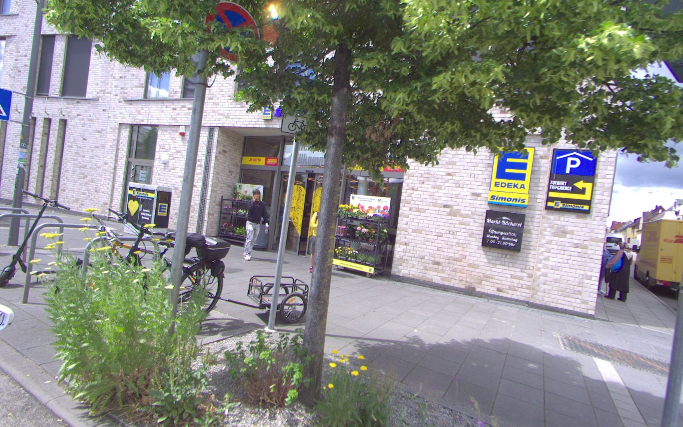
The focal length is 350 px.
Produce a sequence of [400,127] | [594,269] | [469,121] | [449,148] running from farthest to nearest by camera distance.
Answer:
[594,269] > [449,148] > [400,127] > [469,121]

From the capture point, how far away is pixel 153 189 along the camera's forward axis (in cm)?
1043

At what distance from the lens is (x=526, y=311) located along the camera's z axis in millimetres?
7153

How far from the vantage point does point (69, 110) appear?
14.2 m

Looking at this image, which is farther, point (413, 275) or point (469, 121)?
point (413, 275)

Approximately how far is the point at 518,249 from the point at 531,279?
26.4 inches

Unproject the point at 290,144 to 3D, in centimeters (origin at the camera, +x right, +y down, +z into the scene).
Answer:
(-187, -267, 1239)

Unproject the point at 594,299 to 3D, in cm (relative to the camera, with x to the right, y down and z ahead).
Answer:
(505, 148, 705)

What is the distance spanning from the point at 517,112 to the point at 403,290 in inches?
247

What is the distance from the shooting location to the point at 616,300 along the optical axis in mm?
9814

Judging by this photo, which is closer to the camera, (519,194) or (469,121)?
(469,121)

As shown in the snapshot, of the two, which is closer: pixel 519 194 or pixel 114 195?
pixel 519 194

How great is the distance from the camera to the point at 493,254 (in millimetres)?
7906

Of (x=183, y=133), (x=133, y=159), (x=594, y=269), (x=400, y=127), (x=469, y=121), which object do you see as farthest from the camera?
(x=133, y=159)

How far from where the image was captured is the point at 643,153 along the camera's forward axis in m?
2.05

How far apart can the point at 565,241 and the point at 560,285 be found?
89 centimetres

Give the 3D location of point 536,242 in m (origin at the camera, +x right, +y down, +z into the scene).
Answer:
(4.16, 0.40, 7.56)

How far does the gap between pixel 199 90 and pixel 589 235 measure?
7672 mm

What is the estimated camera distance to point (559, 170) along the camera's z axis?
7.25 metres

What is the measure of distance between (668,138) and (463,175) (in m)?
6.39

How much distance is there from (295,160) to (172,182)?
14.9 ft

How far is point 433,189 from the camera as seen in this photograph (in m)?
8.50

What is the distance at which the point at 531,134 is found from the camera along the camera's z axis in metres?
2.25
